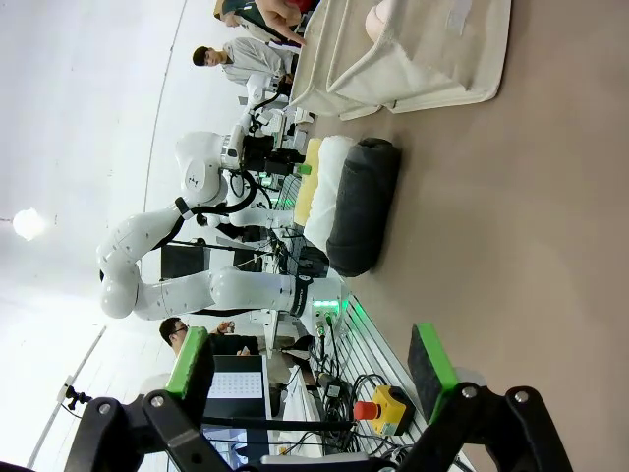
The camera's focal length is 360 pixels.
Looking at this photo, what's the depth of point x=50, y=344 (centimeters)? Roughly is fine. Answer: roughly 279 centimeters
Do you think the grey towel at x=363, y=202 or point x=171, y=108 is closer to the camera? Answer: the grey towel at x=363, y=202
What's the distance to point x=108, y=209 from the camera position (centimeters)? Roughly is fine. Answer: roughly 389 centimeters
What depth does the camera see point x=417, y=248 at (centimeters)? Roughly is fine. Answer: roughly 44 centimeters
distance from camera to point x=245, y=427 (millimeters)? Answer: roughly 686 millimeters
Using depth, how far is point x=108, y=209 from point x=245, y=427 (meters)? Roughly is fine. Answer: roughly 4.08 meters
